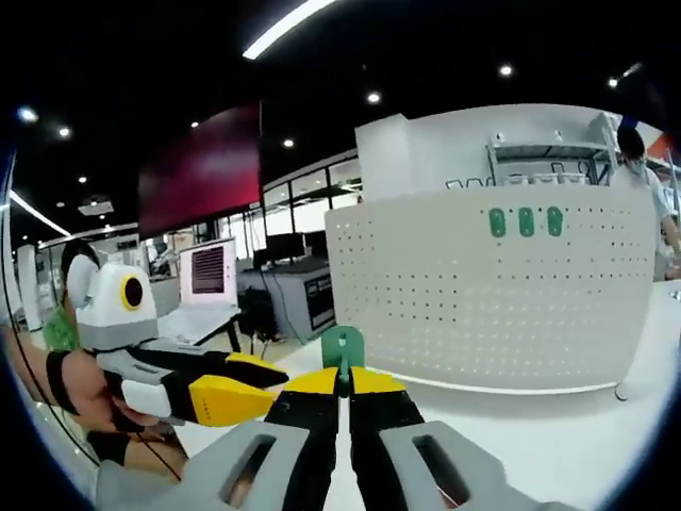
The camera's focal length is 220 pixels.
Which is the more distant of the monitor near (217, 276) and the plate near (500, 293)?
the monitor
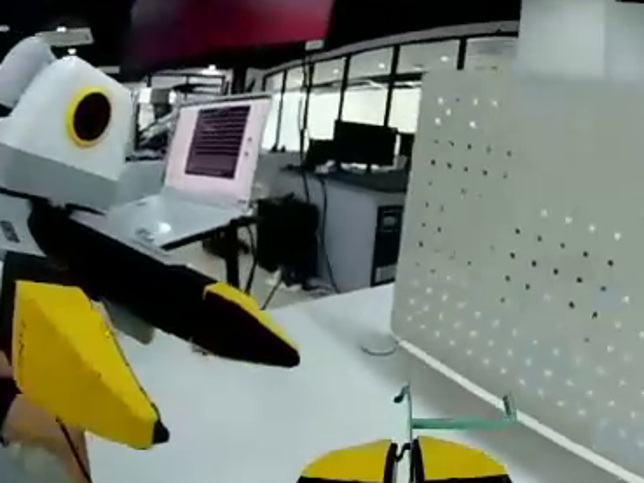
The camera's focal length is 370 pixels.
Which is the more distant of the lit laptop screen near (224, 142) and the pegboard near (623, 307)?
the lit laptop screen
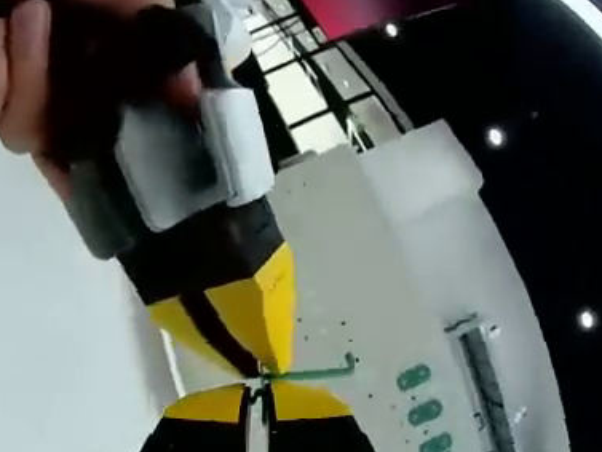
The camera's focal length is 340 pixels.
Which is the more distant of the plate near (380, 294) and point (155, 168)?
the plate near (380, 294)
